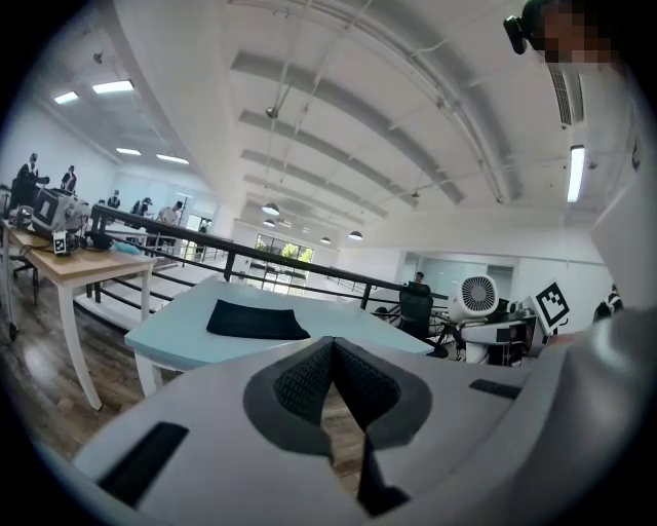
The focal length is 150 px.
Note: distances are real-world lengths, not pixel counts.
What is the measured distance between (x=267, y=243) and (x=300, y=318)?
5687 mm

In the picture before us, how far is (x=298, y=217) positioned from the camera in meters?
6.493

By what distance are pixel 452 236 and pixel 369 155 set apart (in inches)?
130.87

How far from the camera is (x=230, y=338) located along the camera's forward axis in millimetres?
396

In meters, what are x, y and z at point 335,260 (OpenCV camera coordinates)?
(0.158, -0.003, 6.378)

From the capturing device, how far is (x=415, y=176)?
11.419 feet

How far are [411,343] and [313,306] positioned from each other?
2.123ft

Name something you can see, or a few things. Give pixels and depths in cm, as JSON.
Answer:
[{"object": "flat black cloth bag", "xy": [257, 321], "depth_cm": 54.7}]

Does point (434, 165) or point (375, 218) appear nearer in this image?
point (434, 165)

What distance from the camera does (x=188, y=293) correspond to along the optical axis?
562 millimetres

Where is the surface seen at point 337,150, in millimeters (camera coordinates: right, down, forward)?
(149, -2804, 3473)

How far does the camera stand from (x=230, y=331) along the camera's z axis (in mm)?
418

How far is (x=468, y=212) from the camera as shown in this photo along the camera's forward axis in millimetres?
3605

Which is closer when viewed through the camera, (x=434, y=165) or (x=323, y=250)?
(x=434, y=165)

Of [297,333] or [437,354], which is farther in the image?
[437,354]

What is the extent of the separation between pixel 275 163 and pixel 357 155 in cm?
259.0

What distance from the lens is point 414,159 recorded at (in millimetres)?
2683

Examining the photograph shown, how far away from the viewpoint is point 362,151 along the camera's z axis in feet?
10.741
